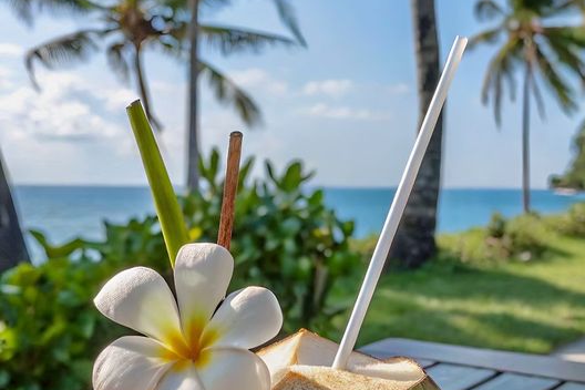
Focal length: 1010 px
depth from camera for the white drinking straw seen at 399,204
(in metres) 0.456 m.
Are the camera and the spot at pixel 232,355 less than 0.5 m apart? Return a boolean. True
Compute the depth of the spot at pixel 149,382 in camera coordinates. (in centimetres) 41.1 cm.
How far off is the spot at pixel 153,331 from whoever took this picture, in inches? 16.6 in.
